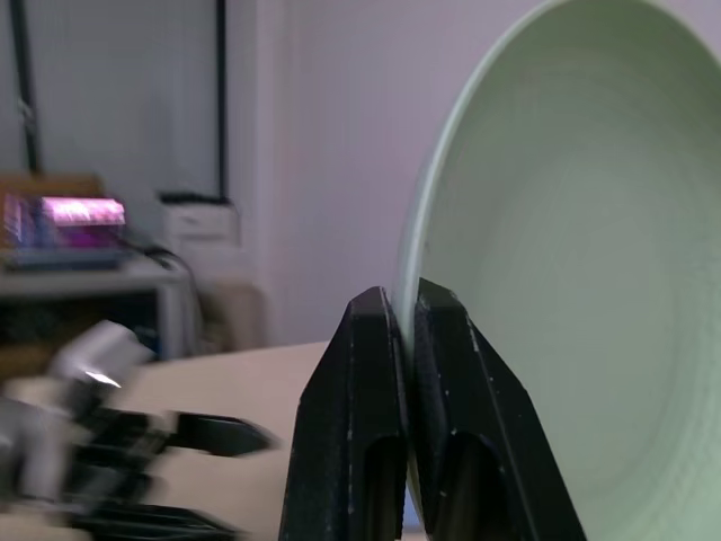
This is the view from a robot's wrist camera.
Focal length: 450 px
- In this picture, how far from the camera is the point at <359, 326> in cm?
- 7.2 centimeters
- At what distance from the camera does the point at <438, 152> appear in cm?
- 8.2 centimeters
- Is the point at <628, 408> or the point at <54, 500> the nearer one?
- The point at <628, 408>
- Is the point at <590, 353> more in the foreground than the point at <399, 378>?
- No
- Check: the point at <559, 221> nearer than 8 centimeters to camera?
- No
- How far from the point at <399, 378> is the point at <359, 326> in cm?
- 1.1 centimeters
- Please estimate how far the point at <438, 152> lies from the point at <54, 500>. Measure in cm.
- 27.4 centimeters
